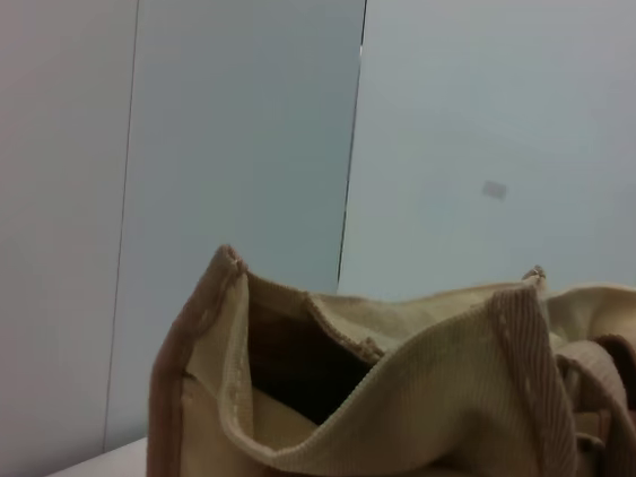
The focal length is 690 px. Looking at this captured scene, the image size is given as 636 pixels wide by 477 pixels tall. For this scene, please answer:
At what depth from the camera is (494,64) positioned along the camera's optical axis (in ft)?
2.568

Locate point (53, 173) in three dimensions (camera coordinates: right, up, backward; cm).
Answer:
(-18.9, 4.7, -49.6)

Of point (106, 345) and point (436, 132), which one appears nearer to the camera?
point (106, 345)

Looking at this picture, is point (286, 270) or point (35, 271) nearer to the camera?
point (35, 271)

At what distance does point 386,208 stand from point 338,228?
7.4 centimetres

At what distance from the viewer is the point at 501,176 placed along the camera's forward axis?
793 millimetres

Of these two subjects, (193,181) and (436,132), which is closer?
(193,181)

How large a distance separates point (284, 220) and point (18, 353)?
330 millimetres

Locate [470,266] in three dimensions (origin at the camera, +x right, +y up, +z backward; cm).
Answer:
(18.0, -3.3, -81.2)

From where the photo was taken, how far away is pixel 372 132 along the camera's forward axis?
83.0cm

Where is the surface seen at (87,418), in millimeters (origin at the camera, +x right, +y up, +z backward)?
(-184, -144, -553)

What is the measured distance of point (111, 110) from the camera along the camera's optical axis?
53.8 centimetres

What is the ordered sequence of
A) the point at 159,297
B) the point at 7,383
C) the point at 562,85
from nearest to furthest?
the point at 7,383
the point at 159,297
the point at 562,85

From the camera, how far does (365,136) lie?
2.732 feet

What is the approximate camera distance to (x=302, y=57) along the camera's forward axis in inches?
30.21

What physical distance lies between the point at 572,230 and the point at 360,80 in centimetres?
30.1

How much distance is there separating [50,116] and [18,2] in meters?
0.077

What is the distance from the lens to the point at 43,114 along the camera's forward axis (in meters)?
0.484

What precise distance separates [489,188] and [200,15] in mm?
378

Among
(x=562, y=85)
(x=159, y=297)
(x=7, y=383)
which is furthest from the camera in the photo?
(x=562, y=85)

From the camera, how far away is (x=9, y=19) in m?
0.453

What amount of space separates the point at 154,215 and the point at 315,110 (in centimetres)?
27.1

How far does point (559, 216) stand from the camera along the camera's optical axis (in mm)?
792
